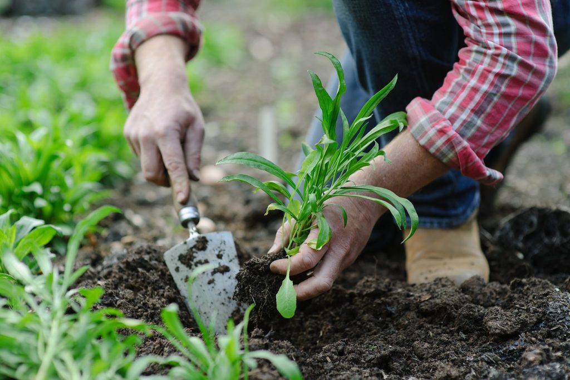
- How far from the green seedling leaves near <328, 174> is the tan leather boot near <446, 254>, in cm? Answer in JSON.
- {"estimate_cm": 31.3}
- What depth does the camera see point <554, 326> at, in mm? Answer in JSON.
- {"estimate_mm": 877}
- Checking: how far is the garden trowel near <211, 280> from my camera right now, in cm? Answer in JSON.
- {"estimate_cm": 96.7}
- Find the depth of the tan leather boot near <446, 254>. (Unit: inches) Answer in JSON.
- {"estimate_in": 44.5}
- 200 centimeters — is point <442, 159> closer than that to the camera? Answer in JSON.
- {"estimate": true}
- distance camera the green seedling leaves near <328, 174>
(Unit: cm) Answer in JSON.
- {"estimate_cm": 89.5}
